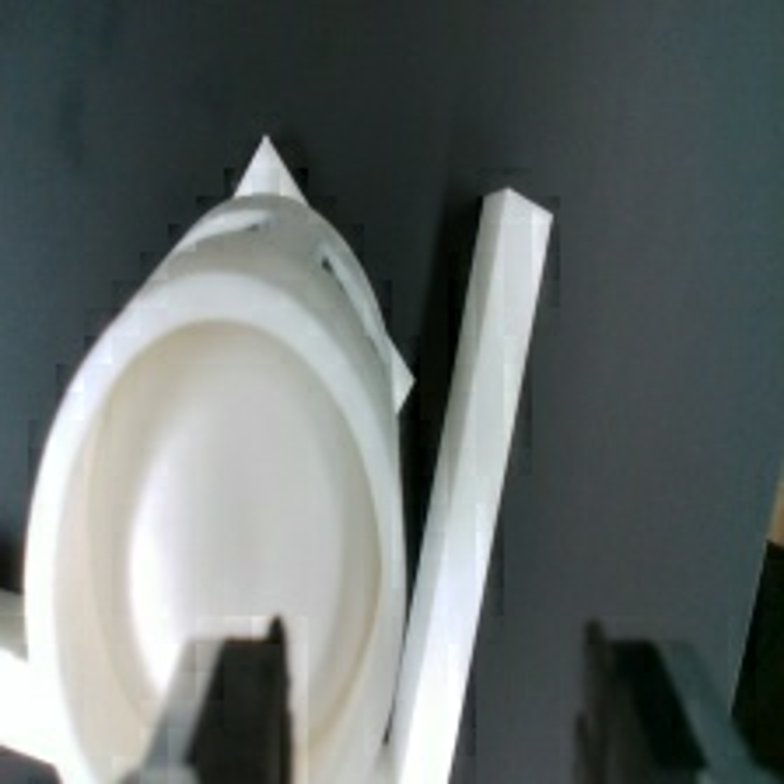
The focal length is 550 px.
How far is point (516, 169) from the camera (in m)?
0.254
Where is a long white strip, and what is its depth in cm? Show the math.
Position in the image: (512, 232)
Edge pixels: (436, 483), (498, 494)
Apparent size = sqrt((498 - 436)^2 + (494 - 483)^2) = 63 px
Actual size ≈ 2.7 cm
Distance = focal length * actual size / apparent size = 550 * 2.7 / 63 = 23.6 cm
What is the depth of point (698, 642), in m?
0.288
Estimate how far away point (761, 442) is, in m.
0.286
